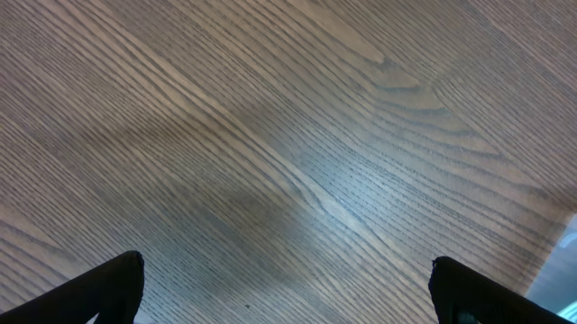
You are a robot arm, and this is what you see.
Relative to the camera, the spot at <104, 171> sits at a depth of 23 cm.
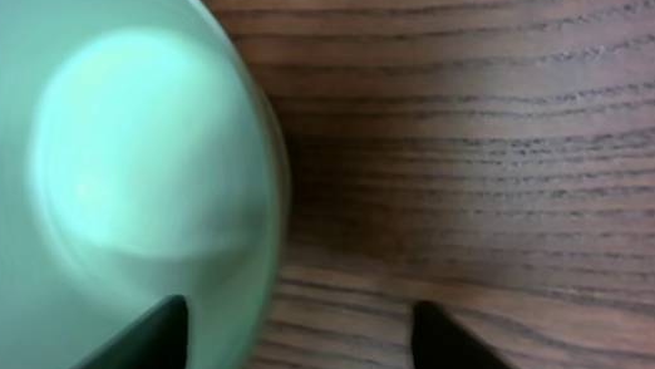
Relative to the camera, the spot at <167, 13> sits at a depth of 11 cm.
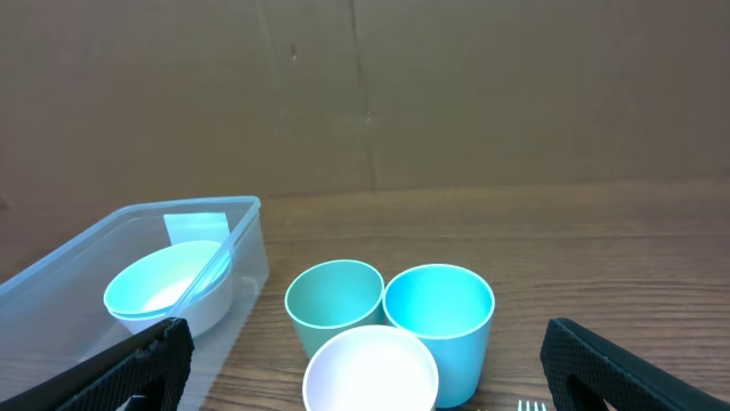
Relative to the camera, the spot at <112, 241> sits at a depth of 42 cm.
